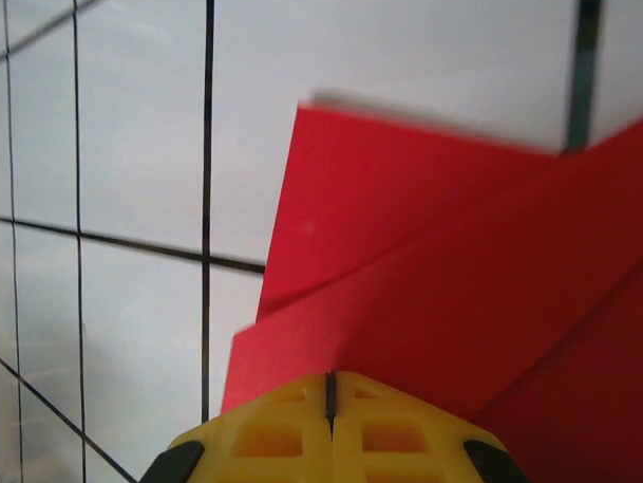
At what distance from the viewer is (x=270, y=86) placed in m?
0.111

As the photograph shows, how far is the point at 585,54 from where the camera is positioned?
6.7 cm

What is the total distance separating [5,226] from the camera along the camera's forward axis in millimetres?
268

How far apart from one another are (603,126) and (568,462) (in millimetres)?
55

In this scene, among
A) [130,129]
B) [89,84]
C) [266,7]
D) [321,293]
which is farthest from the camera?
[89,84]

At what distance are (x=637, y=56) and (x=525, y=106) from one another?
0.016 metres

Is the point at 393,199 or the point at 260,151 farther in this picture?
the point at 260,151

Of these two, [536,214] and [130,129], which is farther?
[130,129]

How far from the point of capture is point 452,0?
8.0 cm

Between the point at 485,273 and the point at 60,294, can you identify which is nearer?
the point at 485,273

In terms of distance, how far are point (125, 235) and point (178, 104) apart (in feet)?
0.196

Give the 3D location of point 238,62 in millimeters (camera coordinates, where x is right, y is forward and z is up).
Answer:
(-24, 119, 51)

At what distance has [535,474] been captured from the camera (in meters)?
0.071

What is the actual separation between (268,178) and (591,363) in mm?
83

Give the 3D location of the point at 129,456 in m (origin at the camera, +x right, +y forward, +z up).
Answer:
(-0.081, 0.174, -0.091)

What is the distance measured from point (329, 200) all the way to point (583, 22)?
52 millimetres

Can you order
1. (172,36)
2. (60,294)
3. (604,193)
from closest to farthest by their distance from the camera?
1. (604,193)
2. (172,36)
3. (60,294)

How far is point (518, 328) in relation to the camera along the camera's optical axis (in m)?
0.067

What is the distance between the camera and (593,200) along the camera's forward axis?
6.1 cm

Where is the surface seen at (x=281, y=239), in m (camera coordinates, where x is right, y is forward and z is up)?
(-0.009, 0.096, 0.000)

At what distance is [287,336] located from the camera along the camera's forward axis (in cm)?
9.9

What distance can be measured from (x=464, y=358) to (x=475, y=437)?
0.044ft

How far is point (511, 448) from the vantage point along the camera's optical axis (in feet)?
0.238
